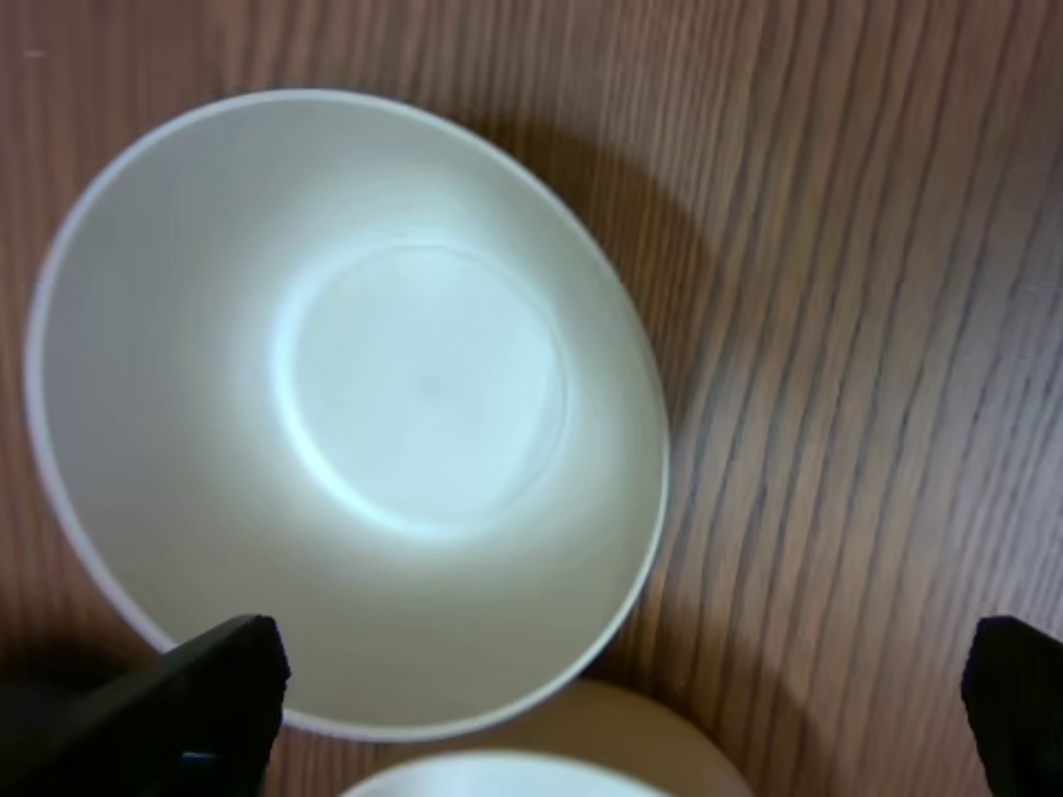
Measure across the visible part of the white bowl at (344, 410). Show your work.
True size: about 17.9 cm
Edges: (54, 243), (644, 577)
Size in the image = sqrt((644 - 54)^2 + (577 - 243)^2) = 678 px
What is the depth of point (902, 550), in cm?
23.1
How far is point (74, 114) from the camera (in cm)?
23.2
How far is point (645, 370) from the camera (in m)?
0.209
